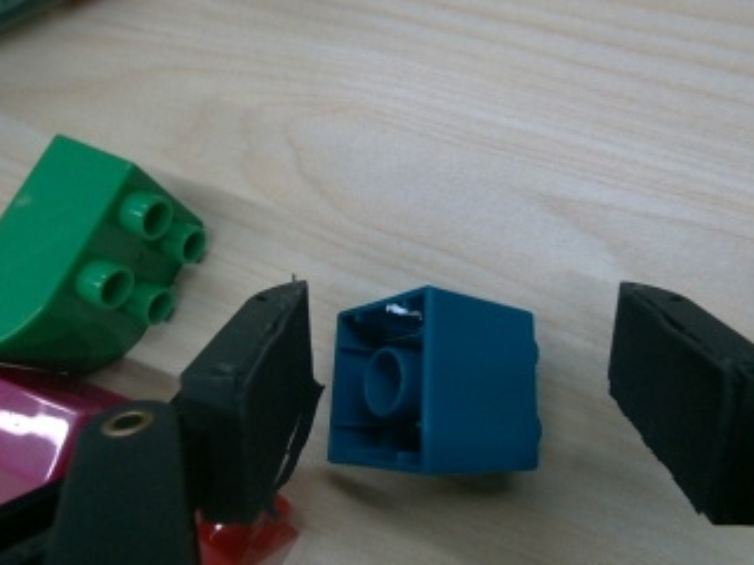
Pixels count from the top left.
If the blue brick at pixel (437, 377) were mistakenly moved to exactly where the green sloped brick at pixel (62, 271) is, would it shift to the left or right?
left
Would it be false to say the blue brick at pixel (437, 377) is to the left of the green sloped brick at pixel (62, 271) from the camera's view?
yes
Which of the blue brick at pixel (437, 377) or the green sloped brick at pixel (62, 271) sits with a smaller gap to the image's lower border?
the blue brick
